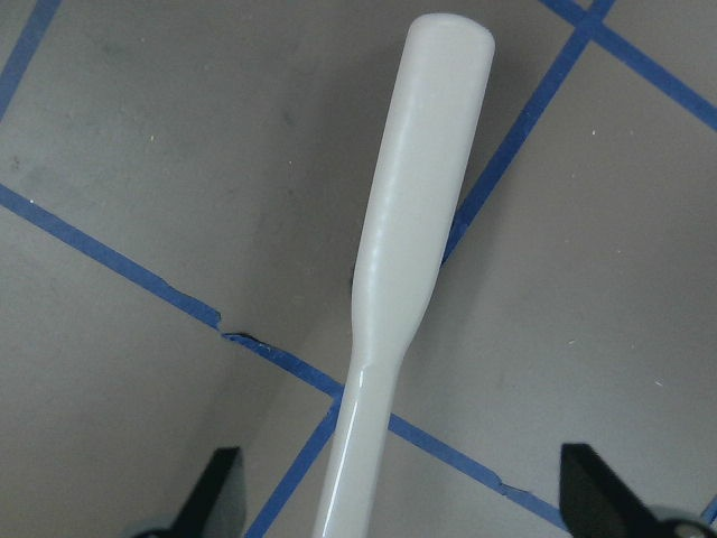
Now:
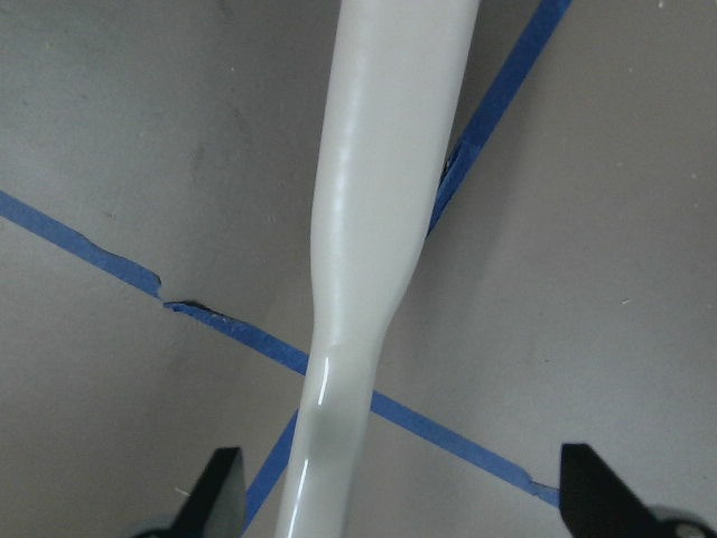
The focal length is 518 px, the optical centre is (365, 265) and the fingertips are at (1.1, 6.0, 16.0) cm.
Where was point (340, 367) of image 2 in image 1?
[370, 382]
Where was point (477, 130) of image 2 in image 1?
[466, 213]
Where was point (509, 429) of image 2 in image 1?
[485, 440]
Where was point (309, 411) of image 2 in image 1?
[347, 415]
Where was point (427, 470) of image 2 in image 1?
[421, 473]
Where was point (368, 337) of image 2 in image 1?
[392, 359]
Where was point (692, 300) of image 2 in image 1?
[620, 342]
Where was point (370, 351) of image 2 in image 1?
[393, 370]
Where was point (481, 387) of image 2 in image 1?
[464, 406]
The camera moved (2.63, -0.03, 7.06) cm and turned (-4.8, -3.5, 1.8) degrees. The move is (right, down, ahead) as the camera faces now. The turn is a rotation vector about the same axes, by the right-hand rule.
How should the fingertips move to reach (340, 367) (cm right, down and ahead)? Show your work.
In image 1: (370, 382)
Lens distortion: small
Without the rotation = (370, 382) rotated by (4.8, 3.5, -1.8) degrees = (404, 337)
Shift in x = 404 − 340 = 64 px
Pixels from centre = 404 − 365 = 39 px
Depth = (focal length × move right − pixels from centre × move ahead) / shift = (518 × 2.63 − 39 × 7.06) / 64 = (1362.34 − 275.34) / 64 = 1087 / 64 = 17.0 cm
Right of the camera = (x − centre x) × depth / focal length = (340 − 365) × 17.0 / 518 = -0.8 cm
Down from the camera = (y − centre y) × depth / focal length = (367 − 265) × 17.0 / 518 = 3.3 cm
Offset = (right, down, depth) − fingertips = (-0.8, 3.3, 17.0) − (1.1, 6.0, 16.0) = (-1.9, -2.7, 1.0) cm
Between the fingers? no
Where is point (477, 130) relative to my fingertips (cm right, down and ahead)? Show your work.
In image 1: (466, 213)
Lens distortion: small
Without the rotation = (466, 213) rotated by (4.8, 3.5, -1.8) degrees = (498, 164)
Shift in y = 164 − 130 = 34 px
Pixels from centre = 164 − 265 = -101 px
Depth = (focal length × move down − pixels from centre × move ahead) / shift = (518 × (-0.03) − (-101) × 7.06) / 34 = (-15.54 − (-713.06)) / 34 = 697.52 / 34 = 20.5 cm
Right of the camera = (x − centre x) × depth / focal length = (477 − 365) × 20.5 / 518 = 4.4 cm
Down from the camera = (y − centre y) × depth / focal length = (130 − 265) × 20.5 / 518 = -5.3 cm
Offset = (right, down, depth) − fingertips = (4.4, -5.3, 20.5) − (1.1, 6.0, 16.0) = (3.3, -11.3, 4.5) cm
Between the fingers? no
